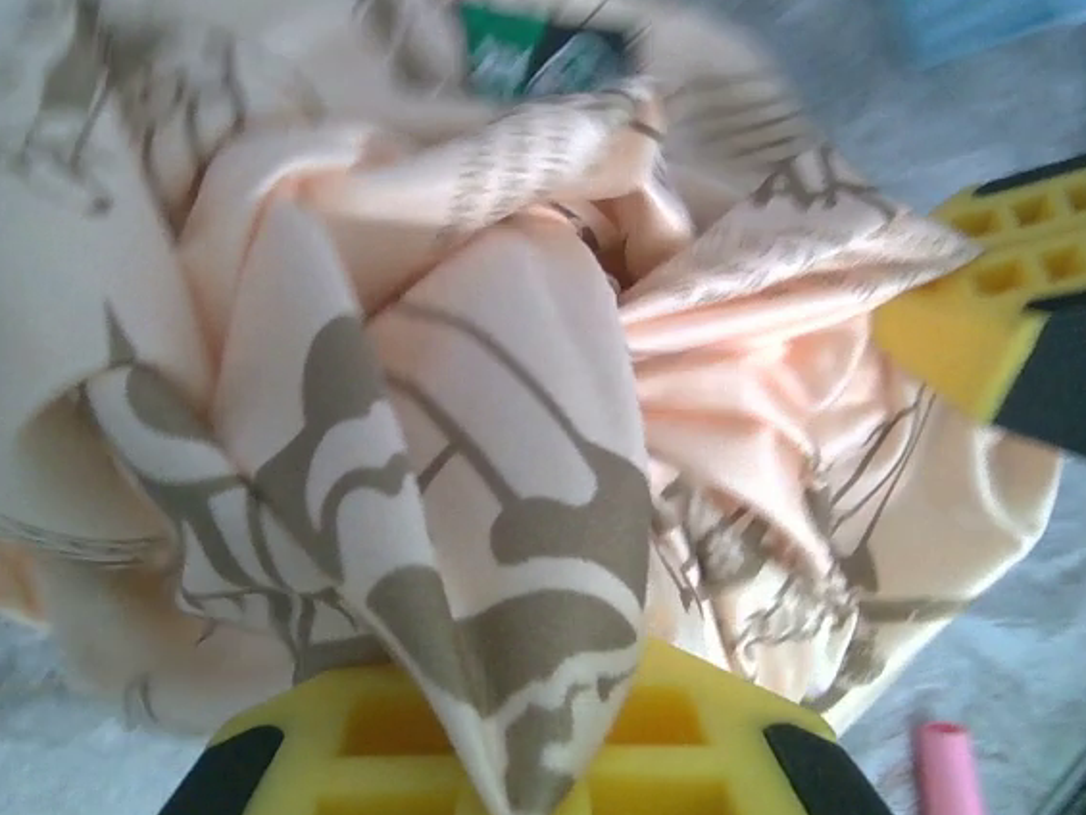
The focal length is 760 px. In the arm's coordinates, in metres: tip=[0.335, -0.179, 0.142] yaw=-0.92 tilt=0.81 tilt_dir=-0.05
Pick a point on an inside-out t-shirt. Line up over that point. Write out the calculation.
Inside-out t-shirt: pixel (460, 460)
Going straight down, the gripper lands at: (244, 552)
Gap right in the image ≈ -0.014 m (measured parallel to the ground, though from here the point appears right of the landing spot)
Gap up in the image ≈ 0.023 m
Image right, in the arm's axes = (cos(yaw), sin(yaw)) = (cos(-0.92), sin(-0.92)) = (0.606, -0.796)
Image up, in the arm's axes = (-sin(yaw), cos(yaw)) = (0.796, 0.606)
Move = gap right × image right + gap up × image up = -0.014 × (0.606, -0.796) + 0.023 × (0.796, 0.606) = (0.010, 0.025) m
Goal = tip + move = (0.335, -0.179) + (0.010, 0.025) = (0.345, -0.154) m
Distance to move = √(0.010² + 0.025²) = 0.027 m
Lined up before moving (within 0.02 m)? 0.027 ≥ 0.02, so no
